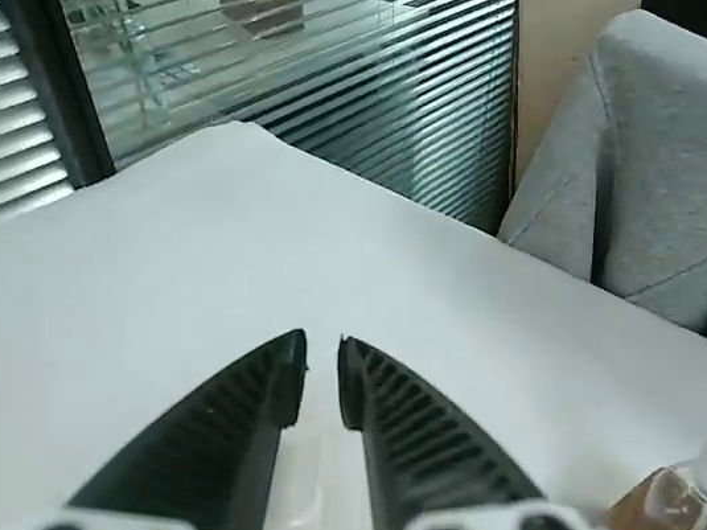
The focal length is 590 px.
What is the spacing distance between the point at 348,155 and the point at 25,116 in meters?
0.52

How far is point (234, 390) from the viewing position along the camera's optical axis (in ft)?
0.36

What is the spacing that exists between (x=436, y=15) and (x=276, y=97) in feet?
1.12

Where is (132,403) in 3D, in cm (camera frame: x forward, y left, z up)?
(42.0, 15.4, -9.7)

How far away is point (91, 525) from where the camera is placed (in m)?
0.07

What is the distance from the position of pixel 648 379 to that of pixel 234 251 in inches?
13.82

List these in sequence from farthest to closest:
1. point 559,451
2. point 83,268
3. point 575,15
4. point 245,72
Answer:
point 575,15 → point 245,72 → point 83,268 → point 559,451

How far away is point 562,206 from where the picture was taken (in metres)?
0.50

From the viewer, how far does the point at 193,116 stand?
0.77 m

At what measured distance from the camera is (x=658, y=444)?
38.2 cm

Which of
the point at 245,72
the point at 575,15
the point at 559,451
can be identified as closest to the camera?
the point at 559,451

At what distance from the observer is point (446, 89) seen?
3.610ft

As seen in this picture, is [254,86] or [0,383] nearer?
[0,383]

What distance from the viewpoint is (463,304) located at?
18.87 inches

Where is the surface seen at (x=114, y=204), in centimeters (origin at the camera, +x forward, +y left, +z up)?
(61.3, 24.6, 6.3)

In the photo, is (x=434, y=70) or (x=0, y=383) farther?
(x=434, y=70)

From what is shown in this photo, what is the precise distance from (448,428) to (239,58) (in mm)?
756

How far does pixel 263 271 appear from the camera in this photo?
521 mm

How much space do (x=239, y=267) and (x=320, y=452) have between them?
203 millimetres

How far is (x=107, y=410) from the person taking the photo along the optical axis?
417 millimetres

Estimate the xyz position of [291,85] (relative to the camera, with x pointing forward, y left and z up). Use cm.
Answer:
(84.8, 8.9, 25.7)

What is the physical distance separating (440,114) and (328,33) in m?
0.34

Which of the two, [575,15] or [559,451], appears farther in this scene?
[575,15]
